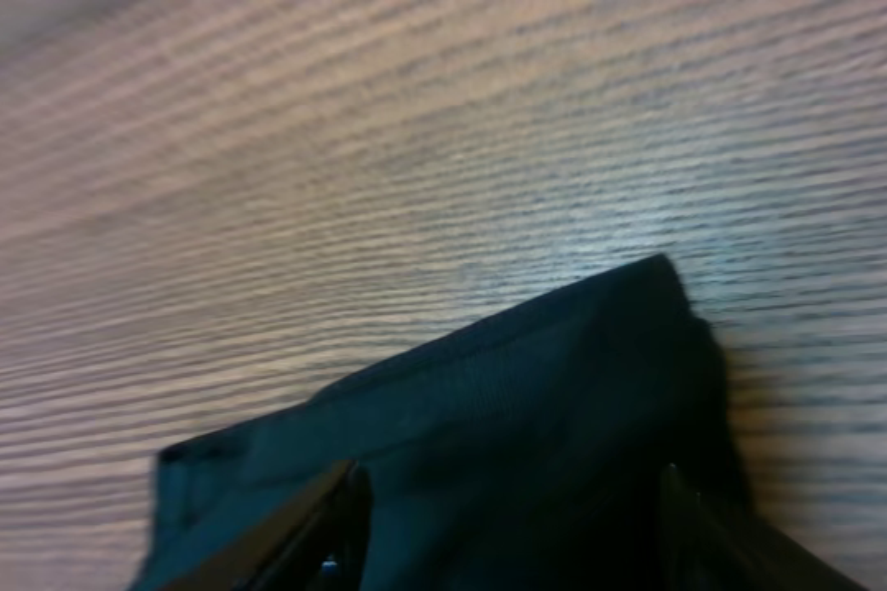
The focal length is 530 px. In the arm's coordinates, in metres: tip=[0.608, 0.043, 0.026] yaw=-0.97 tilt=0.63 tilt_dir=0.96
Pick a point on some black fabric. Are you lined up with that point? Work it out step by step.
Black fabric: pixel (513, 427)
Spot straight below the gripper: (539, 466)
Error right in the picture ~ -0.006 m
Error up in the picture ~ 0.009 m
Picture right, in the arm's axes = (cos(yaw), sin(yaw)) = (cos(-0.97), sin(-0.97)) = (0.565, -0.825)
Picture up, in the arm's axes = (-sin(yaw), cos(yaw)) = (0.825, 0.565)
Move = error right * picture right + error up * picture up = -0.006 * (0.565, -0.825) + 0.009 * (0.825, 0.565) = (0.004, 0.010) m
New position = tip + move = (0.608, 0.043) + (0.004, 0.010) = (0.612, 0.053) m
Length of the move = sqrt(0.004**2 + 0.010**2) = 0.011 m
Lined up (within 0.02 m)? 0.011 < 0.02, so yes
